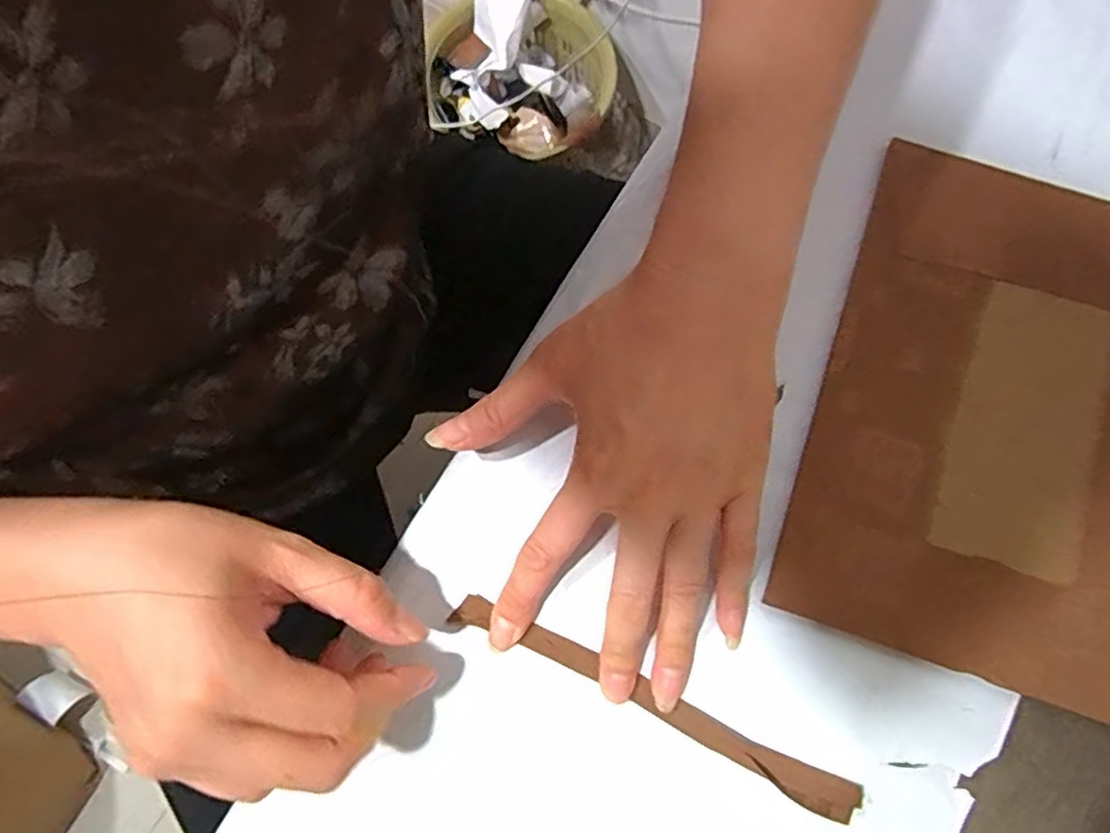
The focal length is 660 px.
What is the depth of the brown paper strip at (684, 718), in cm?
27.1
